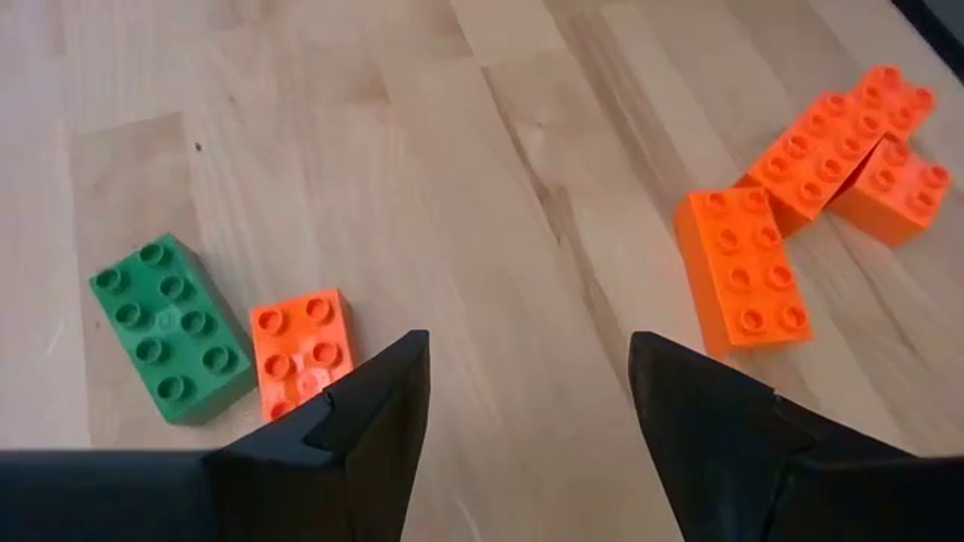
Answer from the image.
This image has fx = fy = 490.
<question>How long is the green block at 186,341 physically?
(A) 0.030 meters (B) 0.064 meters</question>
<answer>B</answer>
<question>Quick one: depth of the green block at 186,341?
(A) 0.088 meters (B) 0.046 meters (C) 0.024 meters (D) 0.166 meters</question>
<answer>D</answer>
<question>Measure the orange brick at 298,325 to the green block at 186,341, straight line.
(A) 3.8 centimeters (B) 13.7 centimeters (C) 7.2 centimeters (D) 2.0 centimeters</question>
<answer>A</answer>
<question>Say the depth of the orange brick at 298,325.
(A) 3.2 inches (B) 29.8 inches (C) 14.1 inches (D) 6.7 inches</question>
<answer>D</answer>
